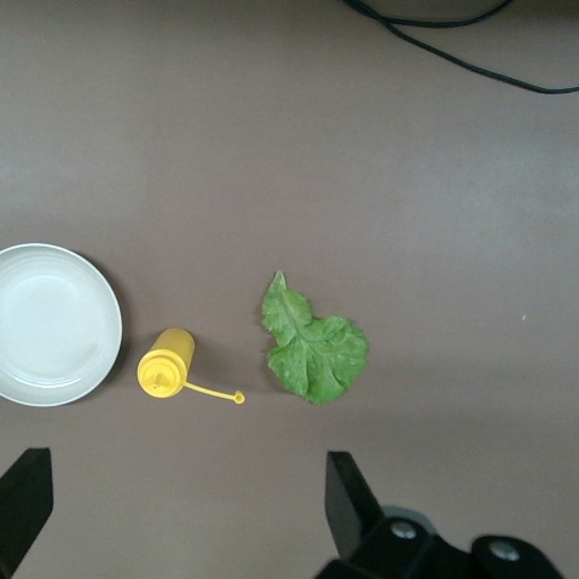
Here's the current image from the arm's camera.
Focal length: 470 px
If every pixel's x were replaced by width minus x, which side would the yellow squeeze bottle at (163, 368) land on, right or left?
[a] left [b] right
[b]

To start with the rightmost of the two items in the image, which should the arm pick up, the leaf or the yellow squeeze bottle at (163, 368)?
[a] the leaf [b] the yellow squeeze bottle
[a]

